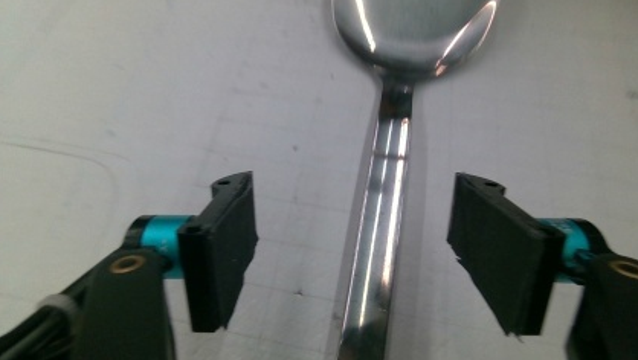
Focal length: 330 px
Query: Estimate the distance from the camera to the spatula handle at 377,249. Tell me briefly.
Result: It's 14.6 centimetres away.
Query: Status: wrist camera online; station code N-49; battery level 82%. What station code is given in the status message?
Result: The station code given in the status message is N-49.
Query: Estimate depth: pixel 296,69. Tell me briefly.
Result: Its depth is about 19.2 centimetres.
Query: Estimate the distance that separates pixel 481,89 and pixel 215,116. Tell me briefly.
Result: Close to 14.7 centimetres.
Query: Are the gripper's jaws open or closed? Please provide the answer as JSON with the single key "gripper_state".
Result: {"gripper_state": "open"}
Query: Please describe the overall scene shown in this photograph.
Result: A shiny metal spoon lies on a pale, lightly marked surface, with its bowl towards the top of the view. Two gripper fingers are positioned on either side of its handle, without touching it.
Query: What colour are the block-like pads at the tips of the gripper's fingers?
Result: The pads at the tips of the gripper's fingers are black.
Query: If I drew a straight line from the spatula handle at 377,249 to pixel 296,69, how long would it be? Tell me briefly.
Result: It's about 11.2 centimetres.
